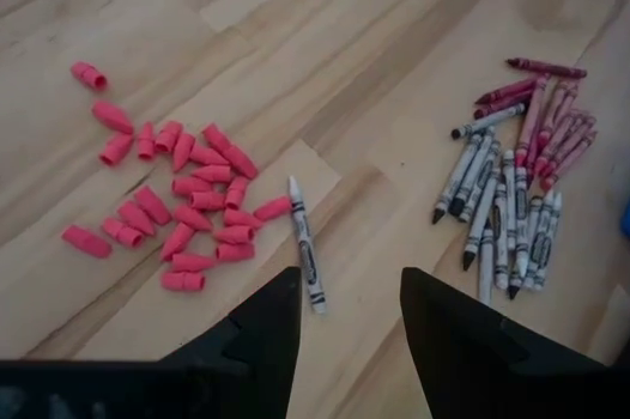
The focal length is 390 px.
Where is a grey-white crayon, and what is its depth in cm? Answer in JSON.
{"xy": [296, 196], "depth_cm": 26.2}
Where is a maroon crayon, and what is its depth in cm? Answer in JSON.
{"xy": [522, 64], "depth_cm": 35.4}
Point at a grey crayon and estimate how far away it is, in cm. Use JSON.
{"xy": [509, 113], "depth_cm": 33.0}
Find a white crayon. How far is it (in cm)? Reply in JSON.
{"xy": [509, 157], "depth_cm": 31.8}
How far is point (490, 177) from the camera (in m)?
0.309
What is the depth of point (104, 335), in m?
0.215
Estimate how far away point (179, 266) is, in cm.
22.7
